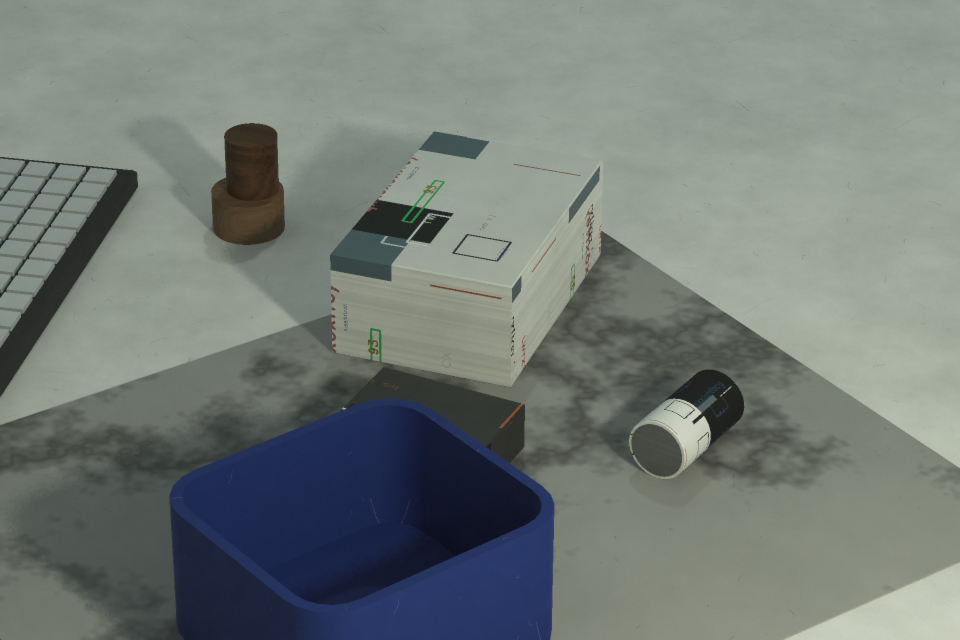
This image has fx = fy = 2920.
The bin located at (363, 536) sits 1.43 metres from the camera.
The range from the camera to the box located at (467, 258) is 1.55 metres.
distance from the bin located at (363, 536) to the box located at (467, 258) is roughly 0.19 metres
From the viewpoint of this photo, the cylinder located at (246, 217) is 1.68 metres away.
